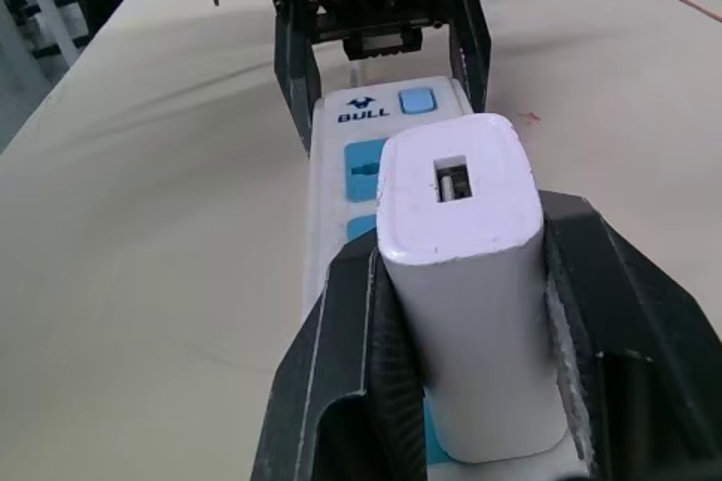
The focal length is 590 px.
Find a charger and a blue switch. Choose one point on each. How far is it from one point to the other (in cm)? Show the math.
Charger: pixel (459, 201), depth ≈ 8.1 cm
Blue switch: pixel (416, 100), depth ≈ 20.6 cm
Difference in the image plane ≈ 3.7 cm
Depth difference = 20.6 − 8.1 = 12.5 cm
Straight-line distance = √(difference in the image plane² + depth difference²) = √(3.7² + 12.5²) = 13.0 cm
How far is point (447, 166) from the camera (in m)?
0.091
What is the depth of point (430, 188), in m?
0.084
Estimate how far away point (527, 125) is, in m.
0.235
